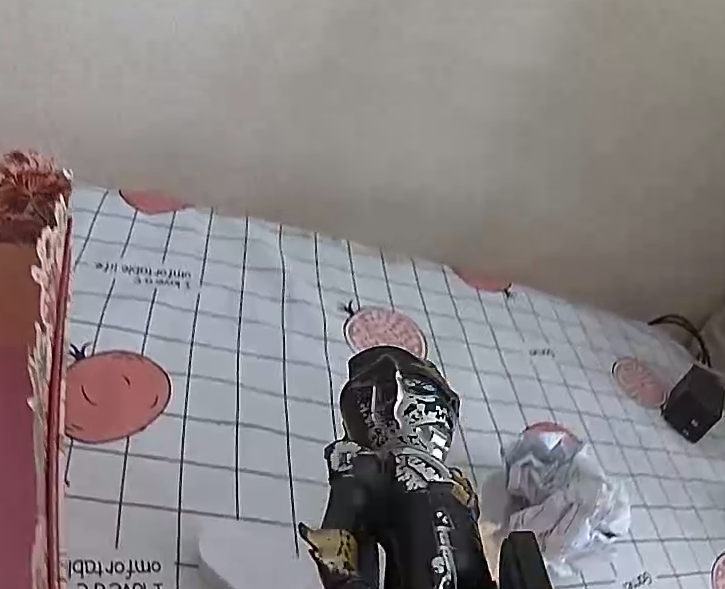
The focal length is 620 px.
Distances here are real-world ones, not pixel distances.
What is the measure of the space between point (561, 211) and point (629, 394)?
200 millimetres

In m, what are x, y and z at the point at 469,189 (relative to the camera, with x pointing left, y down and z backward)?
(-0.100, -0.101, -0.574)

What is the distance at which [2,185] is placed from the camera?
24.8 cm

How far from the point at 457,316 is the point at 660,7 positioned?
0.342 m

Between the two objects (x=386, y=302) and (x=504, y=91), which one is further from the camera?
(x=504, y=91)

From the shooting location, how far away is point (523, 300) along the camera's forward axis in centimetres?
55.5

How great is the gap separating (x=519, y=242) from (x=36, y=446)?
21.10 inches

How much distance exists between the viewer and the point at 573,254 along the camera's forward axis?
0.634 metres

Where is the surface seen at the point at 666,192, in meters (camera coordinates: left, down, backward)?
(-0.318, -0.118, -0.593)

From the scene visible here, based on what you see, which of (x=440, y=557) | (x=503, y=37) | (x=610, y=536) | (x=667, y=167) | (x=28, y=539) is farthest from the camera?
(x=667, y=167)

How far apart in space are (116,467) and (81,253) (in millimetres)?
175

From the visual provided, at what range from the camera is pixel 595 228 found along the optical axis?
0.615 meters

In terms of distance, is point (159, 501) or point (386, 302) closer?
point (159, 501)

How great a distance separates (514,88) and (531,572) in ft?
1.618

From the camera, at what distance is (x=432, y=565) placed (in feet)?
0.322

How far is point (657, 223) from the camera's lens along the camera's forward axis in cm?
61.7

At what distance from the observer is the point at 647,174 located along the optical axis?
57.7cm

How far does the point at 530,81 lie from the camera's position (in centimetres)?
51.2

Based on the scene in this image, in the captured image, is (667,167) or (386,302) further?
(667,167)

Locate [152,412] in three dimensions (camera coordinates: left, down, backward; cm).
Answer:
(11.4, 6.0, -31.4)

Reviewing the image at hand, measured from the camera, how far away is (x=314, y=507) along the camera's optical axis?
11.94 inches

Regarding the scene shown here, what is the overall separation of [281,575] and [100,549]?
8.6 centimetres

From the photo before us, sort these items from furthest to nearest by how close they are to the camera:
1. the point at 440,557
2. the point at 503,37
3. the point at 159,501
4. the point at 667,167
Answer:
the point at 667,167
the point at 503,37
the point at 159,501
the point at 440,557
